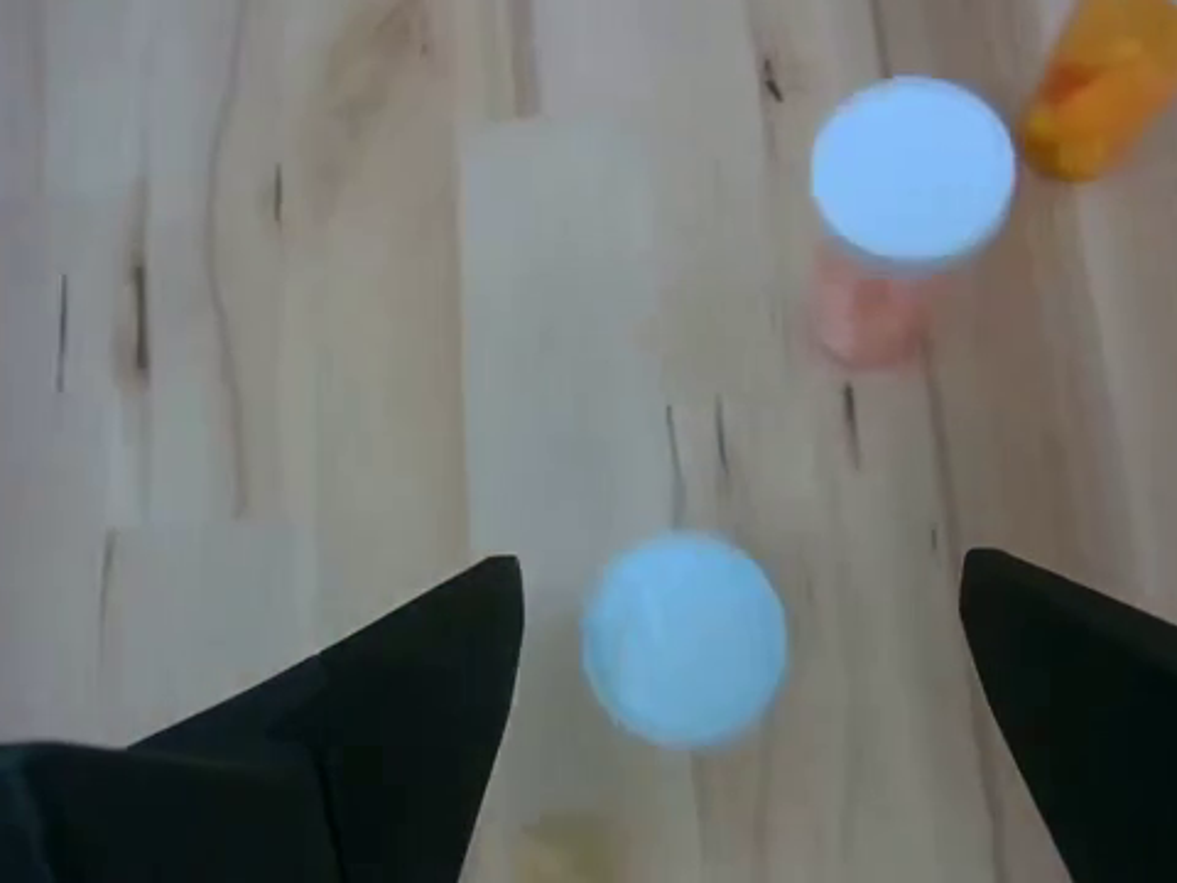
Ignore everything else; how wide is the white cap near (915, 158) in millimetres? Use a full sentence.
Answer: To grasp the white cap near (915, 158), the gripper must open about 25 millimetres.
Range to the bottle near (1134, 47) in millimetres? Use a full sentence.
Answer: Judging by eye, the bottle near (1134, 47) is 125 millimetres from the camera.
